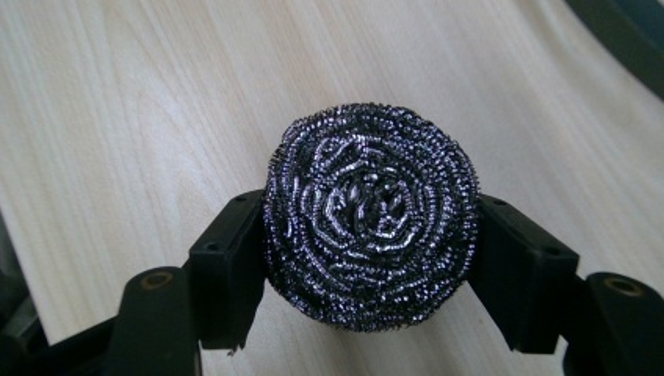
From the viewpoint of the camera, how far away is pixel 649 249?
123 mm

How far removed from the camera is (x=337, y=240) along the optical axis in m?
0.07

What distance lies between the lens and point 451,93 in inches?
5.16

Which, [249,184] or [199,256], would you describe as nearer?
[199,256]

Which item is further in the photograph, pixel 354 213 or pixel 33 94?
pixel 33 94

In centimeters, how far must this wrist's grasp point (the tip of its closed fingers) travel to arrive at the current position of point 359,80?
5.5

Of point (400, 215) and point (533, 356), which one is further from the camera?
point (533, 356)

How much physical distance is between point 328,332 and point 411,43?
11.6 cm

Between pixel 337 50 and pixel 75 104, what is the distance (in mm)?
107

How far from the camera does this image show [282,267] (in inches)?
2.72

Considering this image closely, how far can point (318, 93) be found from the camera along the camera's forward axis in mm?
133

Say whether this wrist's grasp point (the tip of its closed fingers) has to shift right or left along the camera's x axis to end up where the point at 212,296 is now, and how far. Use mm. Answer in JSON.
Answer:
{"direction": "left", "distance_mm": 31}

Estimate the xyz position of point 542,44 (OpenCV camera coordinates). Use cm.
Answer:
(8.2, -5.6, 13.1)

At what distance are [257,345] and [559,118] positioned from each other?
142 mm

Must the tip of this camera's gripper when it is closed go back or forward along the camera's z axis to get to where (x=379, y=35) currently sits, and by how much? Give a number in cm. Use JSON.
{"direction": "forward", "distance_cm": 2.2}

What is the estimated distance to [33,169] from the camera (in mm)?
134

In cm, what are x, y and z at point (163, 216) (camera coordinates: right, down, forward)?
(-6.4, 1.1, 13.1)

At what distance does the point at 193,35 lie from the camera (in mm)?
137

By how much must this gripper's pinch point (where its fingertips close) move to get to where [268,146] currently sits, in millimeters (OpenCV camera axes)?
(-33, -25, 19)

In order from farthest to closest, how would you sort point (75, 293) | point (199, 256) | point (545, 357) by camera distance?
point (75, 293) > point (545, 357) > point (199, 256)

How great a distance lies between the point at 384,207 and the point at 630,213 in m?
0.12

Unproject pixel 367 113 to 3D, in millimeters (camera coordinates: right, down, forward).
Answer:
(8, -16, 72)

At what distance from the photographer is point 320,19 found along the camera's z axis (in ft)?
0.45

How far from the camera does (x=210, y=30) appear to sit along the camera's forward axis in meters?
0.14

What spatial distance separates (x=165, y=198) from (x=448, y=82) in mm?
119

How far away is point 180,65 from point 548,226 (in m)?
0.15

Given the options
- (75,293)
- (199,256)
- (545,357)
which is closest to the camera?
(199,256)
